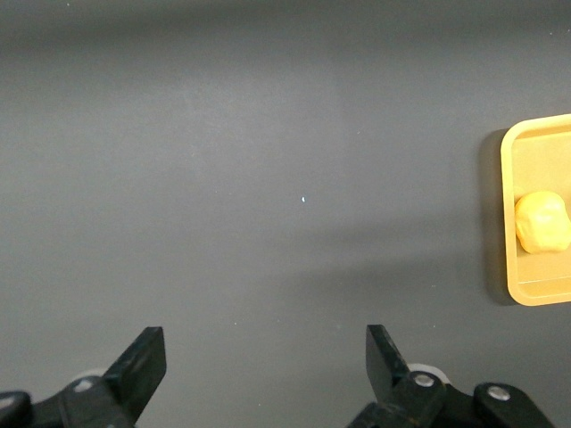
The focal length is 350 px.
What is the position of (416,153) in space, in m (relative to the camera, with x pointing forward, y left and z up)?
(0.493, -0.183, 0.092)

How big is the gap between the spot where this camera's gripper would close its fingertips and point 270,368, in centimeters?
42.2

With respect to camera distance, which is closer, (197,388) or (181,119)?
(181,119)

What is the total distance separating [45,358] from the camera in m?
0.550

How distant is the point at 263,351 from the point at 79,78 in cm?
48.5

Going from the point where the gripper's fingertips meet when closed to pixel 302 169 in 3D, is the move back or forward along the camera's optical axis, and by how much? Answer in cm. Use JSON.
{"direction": "forward", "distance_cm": 33.5}

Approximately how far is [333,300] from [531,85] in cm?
41.4

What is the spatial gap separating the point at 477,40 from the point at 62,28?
573mm

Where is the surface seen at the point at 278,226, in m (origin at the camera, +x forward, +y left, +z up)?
(0.512, 0.014, -0.013)

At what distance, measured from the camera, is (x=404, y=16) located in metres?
0.466

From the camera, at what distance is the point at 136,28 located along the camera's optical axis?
1.555 feet

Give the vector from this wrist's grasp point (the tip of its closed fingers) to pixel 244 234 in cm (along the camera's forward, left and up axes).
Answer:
(35.0, 5.4, 3.8)

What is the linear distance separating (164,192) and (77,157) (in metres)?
0.137

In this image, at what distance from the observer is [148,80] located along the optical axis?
0.484m

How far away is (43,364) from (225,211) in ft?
1.279

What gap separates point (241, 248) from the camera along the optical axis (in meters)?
0.518

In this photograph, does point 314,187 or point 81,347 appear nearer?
point 314,187

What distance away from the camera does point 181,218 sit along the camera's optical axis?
513mm

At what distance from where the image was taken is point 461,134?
0.488 metres

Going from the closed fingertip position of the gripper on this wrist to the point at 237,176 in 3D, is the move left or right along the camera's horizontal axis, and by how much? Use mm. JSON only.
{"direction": "left", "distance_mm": 63}

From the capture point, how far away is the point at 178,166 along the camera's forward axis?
501mm

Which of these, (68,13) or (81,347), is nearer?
(68,13)

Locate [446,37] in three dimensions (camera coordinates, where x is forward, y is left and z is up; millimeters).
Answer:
(469, -217, 248)

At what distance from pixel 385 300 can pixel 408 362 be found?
109mm

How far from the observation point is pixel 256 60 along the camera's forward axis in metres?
0.478
